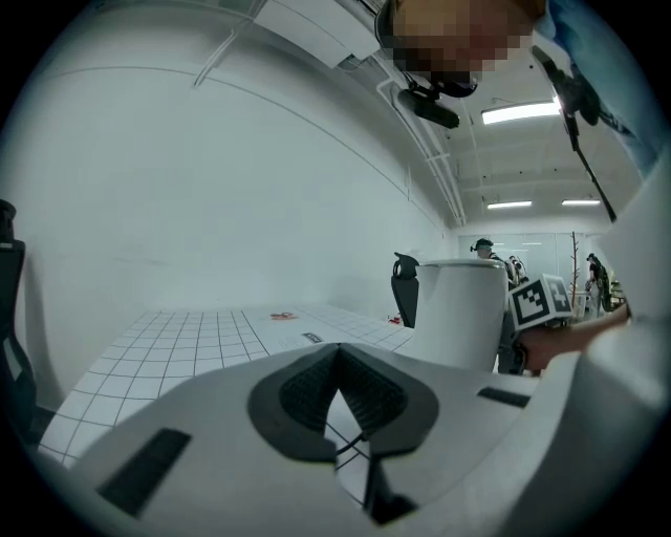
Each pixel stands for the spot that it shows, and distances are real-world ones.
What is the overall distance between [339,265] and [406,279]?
0.503m

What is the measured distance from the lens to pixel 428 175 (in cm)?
291.2

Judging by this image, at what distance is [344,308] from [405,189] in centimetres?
189.2

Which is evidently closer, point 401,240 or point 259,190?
point 259,190

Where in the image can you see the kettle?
(461, 316)

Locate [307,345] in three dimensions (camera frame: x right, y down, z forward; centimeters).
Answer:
(-9.0, 24.6, 46.1)

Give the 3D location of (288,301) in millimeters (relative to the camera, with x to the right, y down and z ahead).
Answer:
(-293, 213, 941)

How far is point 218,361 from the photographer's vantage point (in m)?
0.304

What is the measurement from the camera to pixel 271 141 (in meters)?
0.788

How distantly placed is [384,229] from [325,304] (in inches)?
42.42

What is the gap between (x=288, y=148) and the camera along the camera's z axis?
875mm

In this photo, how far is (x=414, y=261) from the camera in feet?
3.570

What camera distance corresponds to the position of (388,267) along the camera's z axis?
5.694 ft

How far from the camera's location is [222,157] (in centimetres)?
62.4

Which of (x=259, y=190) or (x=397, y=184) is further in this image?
(x=397, y=184)

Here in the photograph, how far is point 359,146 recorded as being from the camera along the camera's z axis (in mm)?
1348

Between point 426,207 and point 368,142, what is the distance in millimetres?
1863

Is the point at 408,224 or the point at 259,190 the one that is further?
the point at 408,224
